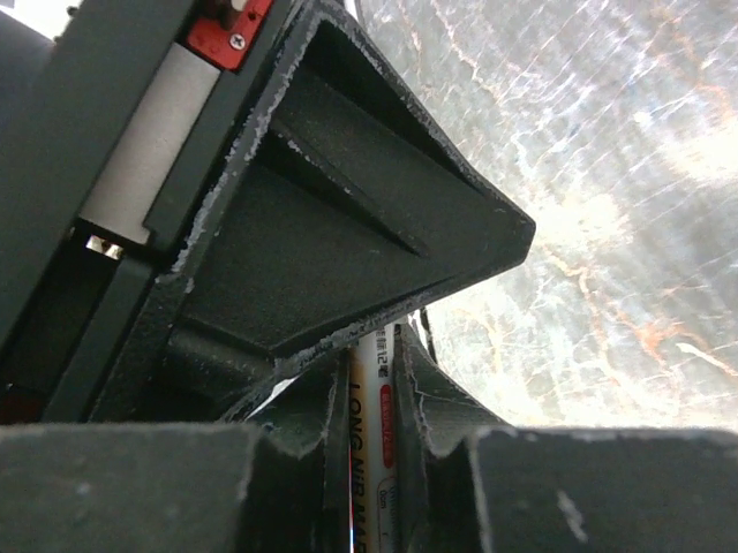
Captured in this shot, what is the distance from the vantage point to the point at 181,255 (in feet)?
0.238

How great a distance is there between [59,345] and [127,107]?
33 mm

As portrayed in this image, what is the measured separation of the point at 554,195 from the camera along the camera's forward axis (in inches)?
10.53

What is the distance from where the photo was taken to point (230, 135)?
73mm

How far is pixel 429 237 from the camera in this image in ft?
0.370

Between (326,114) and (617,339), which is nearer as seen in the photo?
(326,114)

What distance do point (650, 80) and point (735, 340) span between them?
125 mm

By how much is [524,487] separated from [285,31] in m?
0.073

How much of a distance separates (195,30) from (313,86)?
29 mm

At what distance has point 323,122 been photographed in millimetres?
97

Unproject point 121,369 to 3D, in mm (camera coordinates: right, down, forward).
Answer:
(-34, 13, 69)

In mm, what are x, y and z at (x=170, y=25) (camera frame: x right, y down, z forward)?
(-25, -32, 64)

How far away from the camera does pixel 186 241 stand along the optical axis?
7.2 cm

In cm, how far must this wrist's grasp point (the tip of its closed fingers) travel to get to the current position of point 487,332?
16.7

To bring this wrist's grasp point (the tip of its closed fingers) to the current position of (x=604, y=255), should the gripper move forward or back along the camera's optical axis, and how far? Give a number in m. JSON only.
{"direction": "forward", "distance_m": 0.098}

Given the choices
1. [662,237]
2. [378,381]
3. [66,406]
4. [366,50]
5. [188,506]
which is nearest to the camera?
[188,506]

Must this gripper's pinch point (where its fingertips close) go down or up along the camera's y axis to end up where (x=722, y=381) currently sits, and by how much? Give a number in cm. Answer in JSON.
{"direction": "down", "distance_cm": 2.9}

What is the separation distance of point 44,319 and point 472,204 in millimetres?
89

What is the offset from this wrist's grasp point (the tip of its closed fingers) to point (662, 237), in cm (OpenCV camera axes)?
(13.4, -3.5, 7.8)

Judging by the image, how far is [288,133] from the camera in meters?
0.087

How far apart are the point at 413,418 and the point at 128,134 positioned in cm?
5.8

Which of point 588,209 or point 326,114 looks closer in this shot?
point 326,114

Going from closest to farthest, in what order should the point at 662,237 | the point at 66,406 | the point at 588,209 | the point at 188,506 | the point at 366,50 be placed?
the point at 188,506 → the point at 66,406 → the point at 366,50 → the point at 662,237 → the point at 588,209

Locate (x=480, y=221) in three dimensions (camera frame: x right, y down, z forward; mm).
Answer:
(27, -13, 121)

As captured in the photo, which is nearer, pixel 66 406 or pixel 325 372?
pixel 66 406

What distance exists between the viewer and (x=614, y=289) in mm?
244

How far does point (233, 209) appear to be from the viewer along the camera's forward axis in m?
0.088
